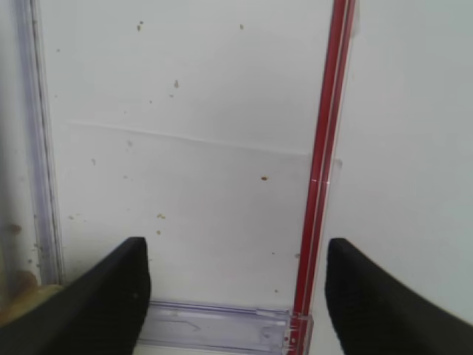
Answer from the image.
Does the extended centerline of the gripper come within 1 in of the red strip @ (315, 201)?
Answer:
No.
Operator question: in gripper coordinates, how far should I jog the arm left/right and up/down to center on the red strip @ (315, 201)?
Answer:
4.6 cm to the right, 2.3 cm down.
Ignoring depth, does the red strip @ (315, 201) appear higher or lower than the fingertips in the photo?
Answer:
Higher.
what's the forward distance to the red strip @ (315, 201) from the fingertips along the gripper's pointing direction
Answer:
Around 9.1 cm.
